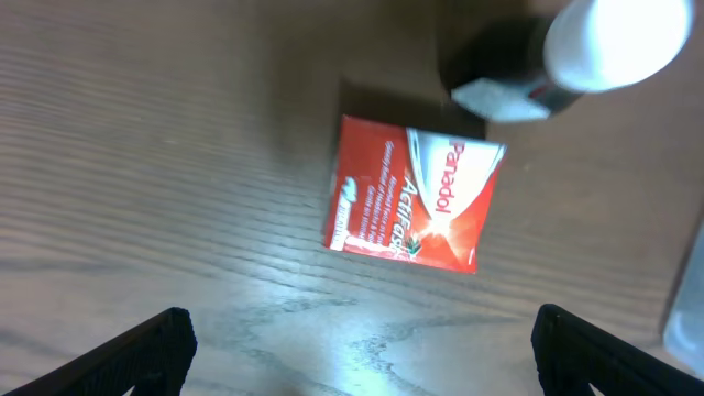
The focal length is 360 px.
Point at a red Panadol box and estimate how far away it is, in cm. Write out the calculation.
Position in the image: (414, 182)
Edges: (333, 181), (487, 209)
Apparent span = √((487 − 333)² + (209 − 181)²) = 157 px
Actual span ≈ 8.2 cm
Depth = focal length × actual span ÷ apparent span = 360 × 8.2 ÷ 157 = 18.8 cm
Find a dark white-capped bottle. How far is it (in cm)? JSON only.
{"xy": [539, 61], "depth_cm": 12.1}
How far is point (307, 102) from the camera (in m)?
0.203
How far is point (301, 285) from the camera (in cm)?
22.3
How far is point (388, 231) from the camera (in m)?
0.187
